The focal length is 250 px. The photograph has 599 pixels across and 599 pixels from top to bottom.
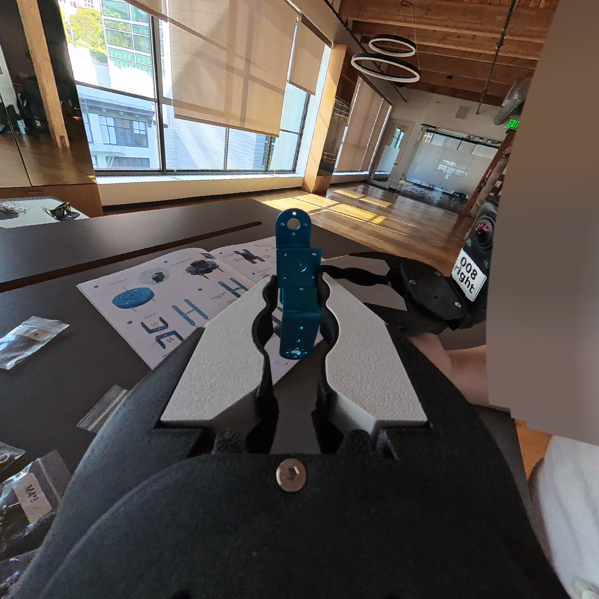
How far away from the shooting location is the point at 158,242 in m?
0.470

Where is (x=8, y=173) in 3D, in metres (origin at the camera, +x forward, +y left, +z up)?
(1.939, 2.242, 0.969)

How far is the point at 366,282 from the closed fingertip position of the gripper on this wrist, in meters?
0.097

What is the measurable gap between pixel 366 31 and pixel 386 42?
1.644 metres

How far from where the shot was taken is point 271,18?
364.7cm

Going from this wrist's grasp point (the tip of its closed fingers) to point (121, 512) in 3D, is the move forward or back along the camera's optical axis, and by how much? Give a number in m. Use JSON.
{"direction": "back", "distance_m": 0.107}

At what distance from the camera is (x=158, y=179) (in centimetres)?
327.5

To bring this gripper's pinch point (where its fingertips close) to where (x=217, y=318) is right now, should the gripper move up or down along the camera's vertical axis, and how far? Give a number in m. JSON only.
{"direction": "down", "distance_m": 0.022}

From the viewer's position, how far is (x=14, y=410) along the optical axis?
20.1 cm

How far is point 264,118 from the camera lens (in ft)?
14.489

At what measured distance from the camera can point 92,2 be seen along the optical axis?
2.319 m

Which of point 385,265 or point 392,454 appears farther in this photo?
point 385,265

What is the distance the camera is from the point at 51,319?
27.5 cm

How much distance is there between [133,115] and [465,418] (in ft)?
13.926

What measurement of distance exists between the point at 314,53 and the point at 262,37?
1.526 meters

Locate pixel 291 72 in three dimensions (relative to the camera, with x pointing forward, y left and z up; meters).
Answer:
(4.472, 0.147, 4.044)

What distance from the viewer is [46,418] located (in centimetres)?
20.2

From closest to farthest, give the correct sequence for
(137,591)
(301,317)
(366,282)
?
(137,591), (301,317), (366,282)

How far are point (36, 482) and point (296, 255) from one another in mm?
227

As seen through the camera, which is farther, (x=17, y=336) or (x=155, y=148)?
(x=155, y=148)

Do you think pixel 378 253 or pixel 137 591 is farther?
pixel 378 253

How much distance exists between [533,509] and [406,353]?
291 millimetres

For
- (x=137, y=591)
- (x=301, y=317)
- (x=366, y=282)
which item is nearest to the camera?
(x=137, y=591)

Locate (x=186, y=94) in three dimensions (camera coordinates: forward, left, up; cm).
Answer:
(319.9, 143.9, 261.5)

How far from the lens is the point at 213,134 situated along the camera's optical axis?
3.991 m

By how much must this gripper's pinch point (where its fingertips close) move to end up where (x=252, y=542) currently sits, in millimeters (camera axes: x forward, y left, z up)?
(-111, 7, -55)

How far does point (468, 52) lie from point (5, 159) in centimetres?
718.7
